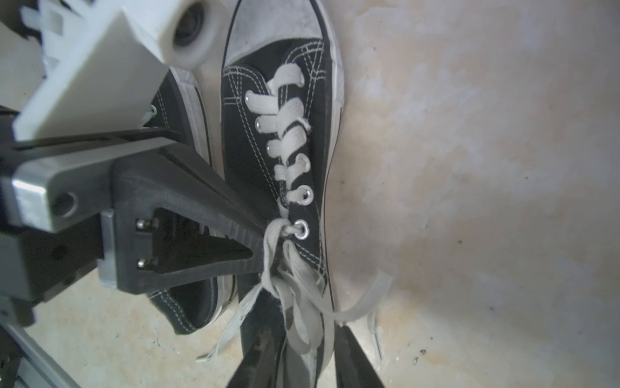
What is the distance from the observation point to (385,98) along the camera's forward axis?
0.478ft

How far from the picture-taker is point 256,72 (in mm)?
129

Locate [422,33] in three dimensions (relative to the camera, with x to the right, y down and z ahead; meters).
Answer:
(0.075, -0.102, 0.140)

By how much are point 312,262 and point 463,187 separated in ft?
0.33

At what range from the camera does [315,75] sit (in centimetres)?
11.7

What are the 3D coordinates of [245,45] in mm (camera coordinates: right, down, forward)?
(-37, -90, 133)

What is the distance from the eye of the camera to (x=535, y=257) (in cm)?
12.1

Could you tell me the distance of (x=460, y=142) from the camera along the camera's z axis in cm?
13.3

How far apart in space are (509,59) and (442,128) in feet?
0.16

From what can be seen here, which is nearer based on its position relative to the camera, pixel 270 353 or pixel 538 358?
pixel 270 353

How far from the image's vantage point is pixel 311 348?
0.10 metres

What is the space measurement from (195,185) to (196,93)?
10.9cm

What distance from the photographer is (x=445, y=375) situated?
132mm

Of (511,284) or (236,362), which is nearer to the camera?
(511,284)

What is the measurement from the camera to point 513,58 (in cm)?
12.6

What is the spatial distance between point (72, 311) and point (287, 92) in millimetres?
318

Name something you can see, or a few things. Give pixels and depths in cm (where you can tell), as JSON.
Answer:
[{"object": "lace", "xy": [278, 268]}, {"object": "laced shoe", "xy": [295, 134], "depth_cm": 11.2}]

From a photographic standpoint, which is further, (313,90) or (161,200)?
(313,90)
